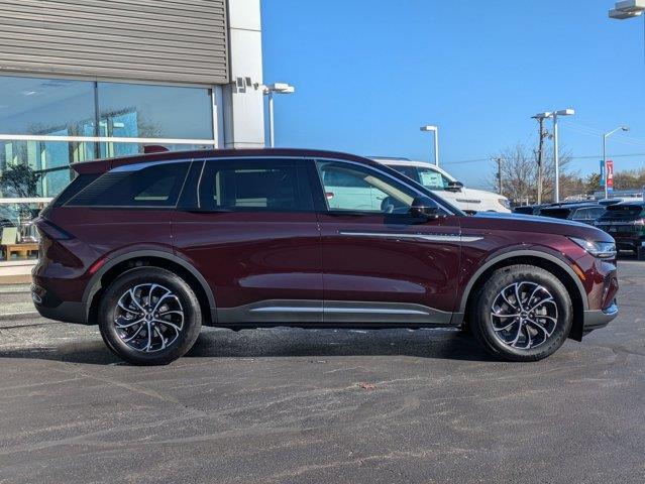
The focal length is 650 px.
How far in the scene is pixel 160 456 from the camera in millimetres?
3869

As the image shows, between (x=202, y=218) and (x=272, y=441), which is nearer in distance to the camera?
(x=272, y=441)

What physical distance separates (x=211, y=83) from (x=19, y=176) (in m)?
4.08

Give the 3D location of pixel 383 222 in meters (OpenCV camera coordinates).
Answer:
(0.53, -0.17, 5.77)

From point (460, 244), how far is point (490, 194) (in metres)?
9.10

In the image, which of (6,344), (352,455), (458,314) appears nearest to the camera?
(352,455)

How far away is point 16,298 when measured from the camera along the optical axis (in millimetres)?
10062

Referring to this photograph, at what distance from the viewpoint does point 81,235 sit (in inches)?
229

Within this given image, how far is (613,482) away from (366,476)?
1.30 m

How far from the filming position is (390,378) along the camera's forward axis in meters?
5.43

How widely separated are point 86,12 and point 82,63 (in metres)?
0.92

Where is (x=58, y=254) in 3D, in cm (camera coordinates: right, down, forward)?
(-236, 11, 584)

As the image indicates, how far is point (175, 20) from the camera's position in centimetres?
1260

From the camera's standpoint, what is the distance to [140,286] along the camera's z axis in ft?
19.1

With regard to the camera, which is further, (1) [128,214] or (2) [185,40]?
(2) [185,40]

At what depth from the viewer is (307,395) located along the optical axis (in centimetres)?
500

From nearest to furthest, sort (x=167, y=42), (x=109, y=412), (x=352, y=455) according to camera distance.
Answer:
(x=352, y=455) → (x=109, y=412) → (x=167, y=42)

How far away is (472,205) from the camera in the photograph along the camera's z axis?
1392 cm

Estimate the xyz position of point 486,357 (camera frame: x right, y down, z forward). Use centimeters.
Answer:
(152, 108, 608)

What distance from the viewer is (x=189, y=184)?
19.5ft

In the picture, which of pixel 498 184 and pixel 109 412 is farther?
pixel 498 184

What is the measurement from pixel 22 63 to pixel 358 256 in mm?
8445

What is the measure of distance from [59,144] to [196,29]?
11.3ft
